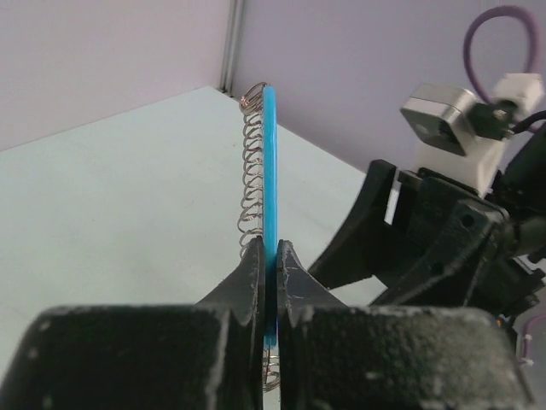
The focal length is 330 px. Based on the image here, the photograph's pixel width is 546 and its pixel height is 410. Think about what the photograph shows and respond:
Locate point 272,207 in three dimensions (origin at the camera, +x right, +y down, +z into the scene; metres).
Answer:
(-0.001, 0.000, 0.132)

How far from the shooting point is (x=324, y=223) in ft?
2.07

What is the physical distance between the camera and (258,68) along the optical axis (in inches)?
35.51

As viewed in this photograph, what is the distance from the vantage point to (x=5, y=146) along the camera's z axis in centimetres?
57.0

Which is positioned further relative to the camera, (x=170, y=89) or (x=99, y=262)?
(x=170, y=89)

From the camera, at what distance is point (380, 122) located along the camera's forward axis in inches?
30.87

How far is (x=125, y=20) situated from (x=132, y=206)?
366 millimetres

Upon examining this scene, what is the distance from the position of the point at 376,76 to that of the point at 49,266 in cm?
71.2

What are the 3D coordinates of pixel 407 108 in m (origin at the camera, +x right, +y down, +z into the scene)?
(0.086, -0.065, 0.218)

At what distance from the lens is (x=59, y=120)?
624mm

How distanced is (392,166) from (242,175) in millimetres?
457

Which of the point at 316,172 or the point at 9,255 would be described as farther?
the point at 316,172

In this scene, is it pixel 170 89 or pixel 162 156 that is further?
pixel 170 89

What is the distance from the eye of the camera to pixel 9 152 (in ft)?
1.86

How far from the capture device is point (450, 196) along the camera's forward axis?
21.5cm

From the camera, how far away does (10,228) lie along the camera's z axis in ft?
1.53

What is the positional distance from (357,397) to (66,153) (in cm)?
70.0

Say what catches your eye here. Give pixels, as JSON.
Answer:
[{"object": "keyring", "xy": [249, 179]}]
